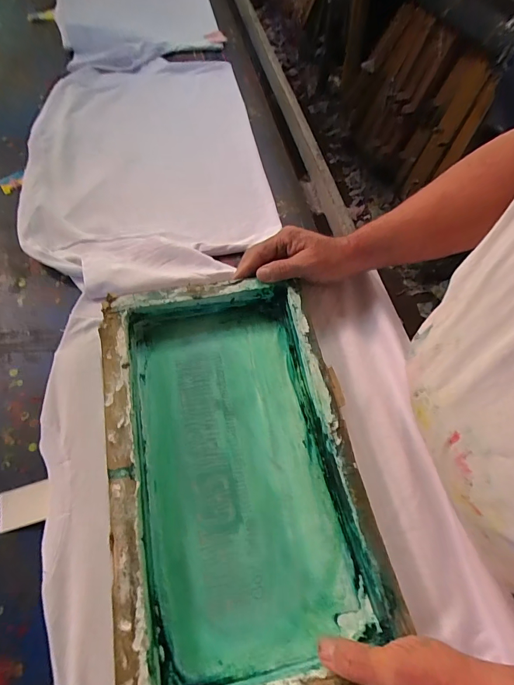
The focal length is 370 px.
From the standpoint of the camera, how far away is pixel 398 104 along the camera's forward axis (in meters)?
1.461

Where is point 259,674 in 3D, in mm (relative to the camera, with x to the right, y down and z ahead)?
(2, 283, 317)

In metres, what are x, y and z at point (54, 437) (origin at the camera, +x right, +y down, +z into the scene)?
(-0.218, 0.103, 0.401)

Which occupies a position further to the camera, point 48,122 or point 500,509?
point 48,122

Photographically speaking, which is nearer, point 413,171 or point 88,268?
point 88,268

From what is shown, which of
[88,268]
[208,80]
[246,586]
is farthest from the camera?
[208,80]

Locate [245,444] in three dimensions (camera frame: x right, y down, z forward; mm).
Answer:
(-12, 111, 404)

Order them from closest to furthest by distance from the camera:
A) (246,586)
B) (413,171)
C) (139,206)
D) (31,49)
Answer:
(246,586), (139,206), (31,49), (413,171)

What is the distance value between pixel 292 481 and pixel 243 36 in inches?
37.75

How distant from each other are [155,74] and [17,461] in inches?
30.20

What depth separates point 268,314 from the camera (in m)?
0.483

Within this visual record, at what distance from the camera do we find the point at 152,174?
65.2 centimetres

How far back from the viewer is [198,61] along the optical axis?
76.9 cm

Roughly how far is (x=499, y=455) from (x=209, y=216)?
0.513m

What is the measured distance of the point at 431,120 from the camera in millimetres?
1375

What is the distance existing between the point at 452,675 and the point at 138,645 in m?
0.231

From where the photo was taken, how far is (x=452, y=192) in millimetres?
425

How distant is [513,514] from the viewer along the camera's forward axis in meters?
0.271

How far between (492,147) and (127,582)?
1.865ft

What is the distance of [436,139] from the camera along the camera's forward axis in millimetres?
1326

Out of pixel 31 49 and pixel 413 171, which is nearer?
pixel 31 49

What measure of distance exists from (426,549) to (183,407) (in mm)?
289

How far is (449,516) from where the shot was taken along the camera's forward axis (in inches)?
14.79
